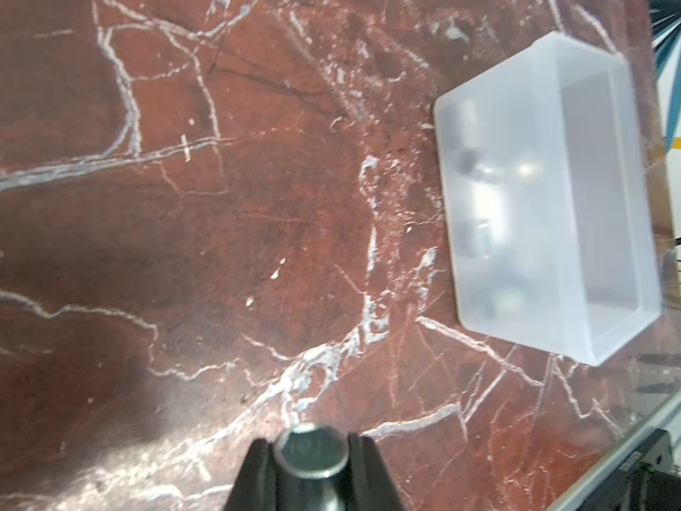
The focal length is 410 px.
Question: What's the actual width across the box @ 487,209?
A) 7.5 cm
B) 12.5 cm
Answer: B) 12.5 cm

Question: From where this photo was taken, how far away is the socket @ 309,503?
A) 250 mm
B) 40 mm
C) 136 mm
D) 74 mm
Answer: D) 74 mm

